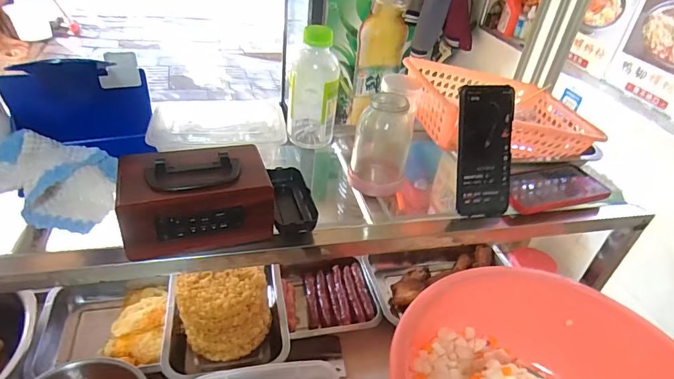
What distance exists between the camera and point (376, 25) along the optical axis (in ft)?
6.100

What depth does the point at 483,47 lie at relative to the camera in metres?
1.888

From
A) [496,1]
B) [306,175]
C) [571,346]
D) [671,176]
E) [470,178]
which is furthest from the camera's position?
[496,1]

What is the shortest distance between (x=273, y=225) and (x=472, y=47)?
1.734 m

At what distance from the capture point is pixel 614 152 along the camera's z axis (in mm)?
1354

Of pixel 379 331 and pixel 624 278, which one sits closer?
pixel 379 331

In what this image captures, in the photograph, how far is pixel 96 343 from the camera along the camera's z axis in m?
0.759

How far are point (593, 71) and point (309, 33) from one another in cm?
120.2

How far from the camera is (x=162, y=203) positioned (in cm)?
41.5

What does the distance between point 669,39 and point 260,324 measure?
127.8 cm

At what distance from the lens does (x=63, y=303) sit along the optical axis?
2.495 ft

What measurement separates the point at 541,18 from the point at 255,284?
686 millimetres

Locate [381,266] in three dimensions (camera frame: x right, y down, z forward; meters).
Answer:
(0.096, 0.166, 0.926)

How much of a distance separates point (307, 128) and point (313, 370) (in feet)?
1.207

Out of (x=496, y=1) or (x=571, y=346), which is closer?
(x=571, y=346)

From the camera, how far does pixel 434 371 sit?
60.9 centimetres

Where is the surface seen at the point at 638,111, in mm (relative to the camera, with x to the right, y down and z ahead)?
(895, -231, 1268)

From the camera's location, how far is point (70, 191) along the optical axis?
0.506 metres

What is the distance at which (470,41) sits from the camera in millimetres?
1841

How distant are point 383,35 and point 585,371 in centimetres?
156.9

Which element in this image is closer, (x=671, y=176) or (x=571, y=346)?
(x=571, y=346)

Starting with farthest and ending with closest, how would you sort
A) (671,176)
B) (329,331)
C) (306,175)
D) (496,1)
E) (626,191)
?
(496,1) → (626,191) → (671,176) → (306,175) → (329,331)

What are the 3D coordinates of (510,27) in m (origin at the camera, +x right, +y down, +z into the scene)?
(0.684, -0.642, 1.690)
